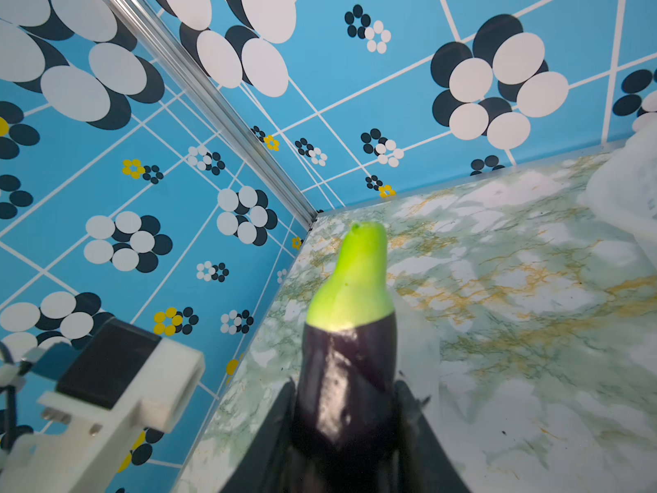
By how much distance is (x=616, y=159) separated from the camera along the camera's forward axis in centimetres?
20.6

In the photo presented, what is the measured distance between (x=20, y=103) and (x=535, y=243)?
0.680 m

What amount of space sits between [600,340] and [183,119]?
2.188 ft

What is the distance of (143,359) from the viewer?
12.6 centimetres

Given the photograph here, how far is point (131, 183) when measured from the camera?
1.521ft

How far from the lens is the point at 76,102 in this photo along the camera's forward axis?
0.416 m

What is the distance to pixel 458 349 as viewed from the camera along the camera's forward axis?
297mm

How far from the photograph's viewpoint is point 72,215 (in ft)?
1.343

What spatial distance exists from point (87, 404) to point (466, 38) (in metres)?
0.474

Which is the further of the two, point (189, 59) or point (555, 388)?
point (189, 59)

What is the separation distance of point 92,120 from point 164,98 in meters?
0.123

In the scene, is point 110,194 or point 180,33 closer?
point 110,194

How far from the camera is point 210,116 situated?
0.569 metres

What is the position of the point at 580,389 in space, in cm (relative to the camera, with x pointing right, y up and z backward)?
(20.5, -10.9, -22.2)

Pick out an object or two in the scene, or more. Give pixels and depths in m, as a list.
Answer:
- eggplant (350, 342): 0.075 m

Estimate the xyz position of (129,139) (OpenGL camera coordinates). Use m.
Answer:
(-0.332, 0.167, -0.464)

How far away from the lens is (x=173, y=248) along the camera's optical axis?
50.5 cm

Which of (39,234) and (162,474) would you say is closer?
(39,234)
